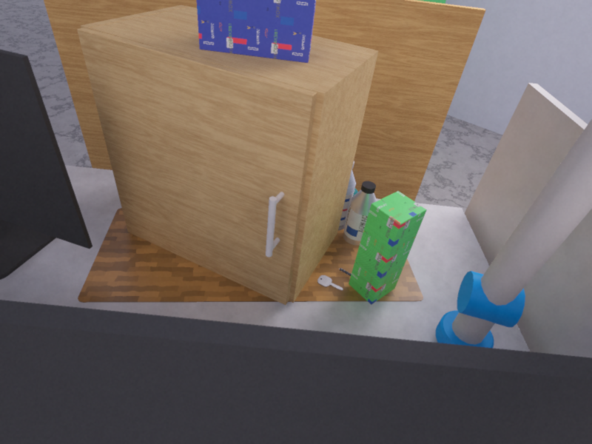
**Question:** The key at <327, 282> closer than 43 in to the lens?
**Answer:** yes

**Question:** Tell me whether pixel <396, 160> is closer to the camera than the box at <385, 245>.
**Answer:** no

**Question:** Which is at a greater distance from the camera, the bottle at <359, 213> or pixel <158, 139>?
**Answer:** the bottle at <359, 213>

